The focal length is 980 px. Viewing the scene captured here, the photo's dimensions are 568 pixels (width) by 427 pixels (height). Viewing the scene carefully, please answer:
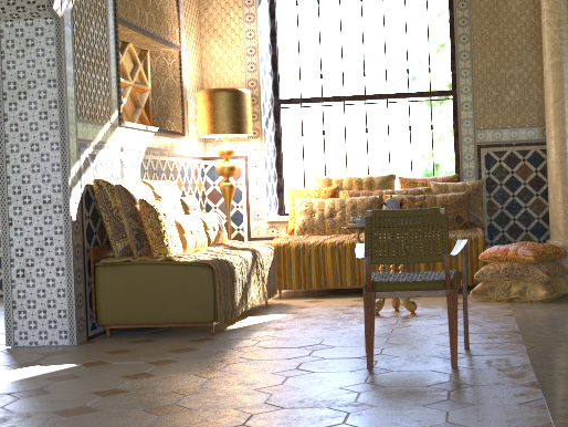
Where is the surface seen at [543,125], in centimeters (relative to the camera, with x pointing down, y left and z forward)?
(-122, -361, 1341)

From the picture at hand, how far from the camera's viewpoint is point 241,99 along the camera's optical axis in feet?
43.2

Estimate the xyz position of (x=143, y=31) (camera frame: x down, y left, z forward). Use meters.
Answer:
(-2.15, 1.66, 11.71)

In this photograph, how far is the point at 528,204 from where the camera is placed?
44.2 ft

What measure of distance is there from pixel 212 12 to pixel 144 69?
201 centimetres

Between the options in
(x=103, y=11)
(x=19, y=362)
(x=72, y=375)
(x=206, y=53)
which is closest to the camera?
(x=72, y=375)

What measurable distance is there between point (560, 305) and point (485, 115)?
148 inches

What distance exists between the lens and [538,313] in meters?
10.1

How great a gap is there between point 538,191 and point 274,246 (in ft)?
12.4

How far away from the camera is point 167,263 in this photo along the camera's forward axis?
9649 millimetres

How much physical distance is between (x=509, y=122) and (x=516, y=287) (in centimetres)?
318

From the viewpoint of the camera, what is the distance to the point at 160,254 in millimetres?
9761

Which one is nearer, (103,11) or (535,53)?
(103,11)

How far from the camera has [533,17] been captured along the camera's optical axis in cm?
1340

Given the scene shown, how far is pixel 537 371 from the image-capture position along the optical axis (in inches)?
275

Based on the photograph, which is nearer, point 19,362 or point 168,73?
point 19,362

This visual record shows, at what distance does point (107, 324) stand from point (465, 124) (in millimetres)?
6196

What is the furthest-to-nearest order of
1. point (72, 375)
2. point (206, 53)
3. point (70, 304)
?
point (206, 53) > point (70, 304) > point (72, 375)

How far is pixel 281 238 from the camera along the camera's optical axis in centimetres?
1323

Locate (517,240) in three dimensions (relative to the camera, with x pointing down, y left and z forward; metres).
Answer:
(0.38, -3.27, 13.52)

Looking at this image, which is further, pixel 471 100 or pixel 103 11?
pixel 471 100

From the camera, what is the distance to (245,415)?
6073mm

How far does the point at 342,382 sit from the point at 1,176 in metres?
4.29
